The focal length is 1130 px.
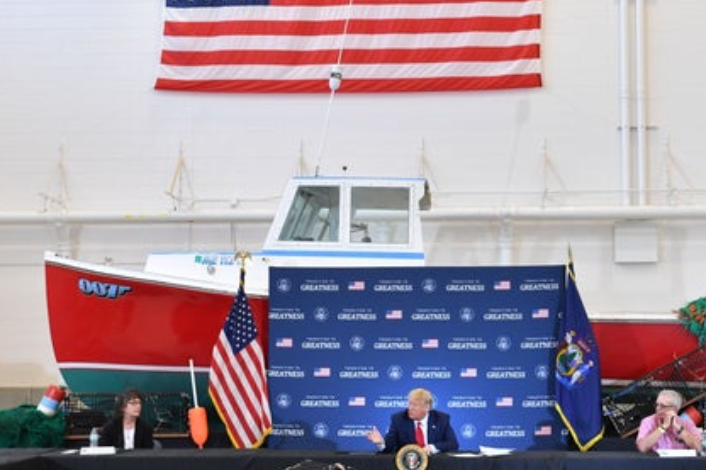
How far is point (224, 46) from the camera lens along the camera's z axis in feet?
52.8

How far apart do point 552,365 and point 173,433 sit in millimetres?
4035

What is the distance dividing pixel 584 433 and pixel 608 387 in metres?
1.53

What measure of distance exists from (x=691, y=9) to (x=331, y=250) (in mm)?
6600

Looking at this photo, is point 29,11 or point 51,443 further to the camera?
point 29,11

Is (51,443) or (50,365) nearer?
(51,443)

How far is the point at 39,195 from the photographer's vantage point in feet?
53.2

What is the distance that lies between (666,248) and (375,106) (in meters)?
4.44

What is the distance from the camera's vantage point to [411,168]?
15639mm

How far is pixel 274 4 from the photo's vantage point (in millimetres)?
16111

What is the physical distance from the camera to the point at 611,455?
25.9 ft

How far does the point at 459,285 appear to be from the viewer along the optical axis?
36.1ft

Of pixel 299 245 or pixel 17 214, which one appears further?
pixel 17 214

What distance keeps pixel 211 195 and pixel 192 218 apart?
54 cm

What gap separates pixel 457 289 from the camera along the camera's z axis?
11.0 m

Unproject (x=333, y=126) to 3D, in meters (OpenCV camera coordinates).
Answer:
(-0.27, -1.51, 15.78)

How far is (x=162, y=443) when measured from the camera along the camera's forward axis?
11.3m

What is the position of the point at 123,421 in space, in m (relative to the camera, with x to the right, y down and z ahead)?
(-1.91, 1.56, 9.50)

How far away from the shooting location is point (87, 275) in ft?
38.5

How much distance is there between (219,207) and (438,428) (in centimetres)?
772

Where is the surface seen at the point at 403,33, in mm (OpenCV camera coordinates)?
(701, -2812, 15775)
